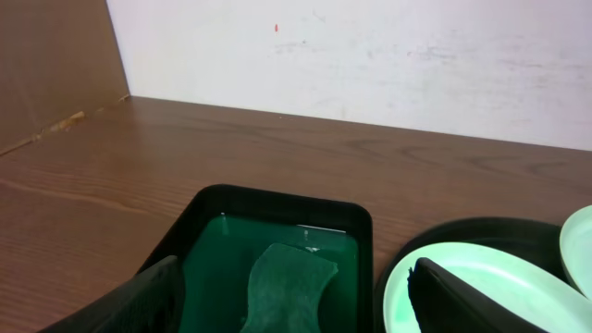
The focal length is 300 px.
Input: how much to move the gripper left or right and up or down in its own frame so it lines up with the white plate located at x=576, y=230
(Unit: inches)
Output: 11.3 in right, then 4.8 in down
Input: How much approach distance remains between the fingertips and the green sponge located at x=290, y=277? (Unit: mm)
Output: 116 mm
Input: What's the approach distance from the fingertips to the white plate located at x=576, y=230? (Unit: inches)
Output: 7.0 in
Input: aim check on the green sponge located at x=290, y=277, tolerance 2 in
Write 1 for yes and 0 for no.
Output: 0
